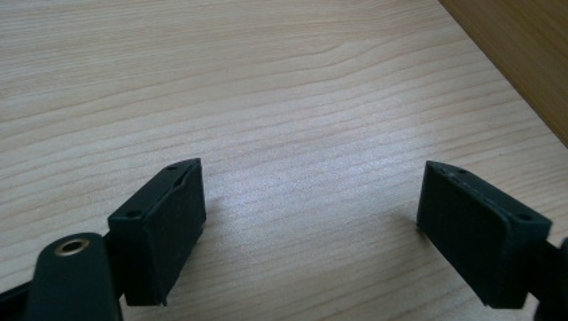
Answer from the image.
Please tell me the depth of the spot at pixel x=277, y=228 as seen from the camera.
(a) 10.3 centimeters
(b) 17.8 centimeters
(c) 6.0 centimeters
a
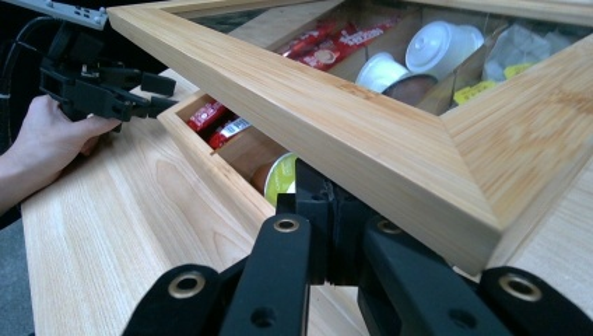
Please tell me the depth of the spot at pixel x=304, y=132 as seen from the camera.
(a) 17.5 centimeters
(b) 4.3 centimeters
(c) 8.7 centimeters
c
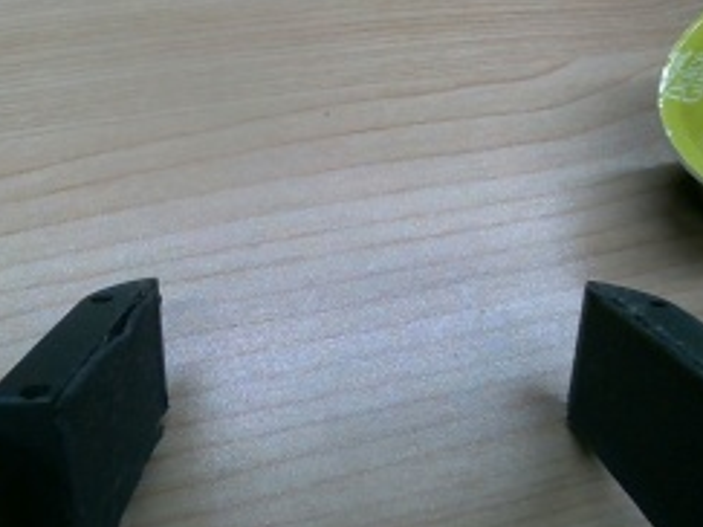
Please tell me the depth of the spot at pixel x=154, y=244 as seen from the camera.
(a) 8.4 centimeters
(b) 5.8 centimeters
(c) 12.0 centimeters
c
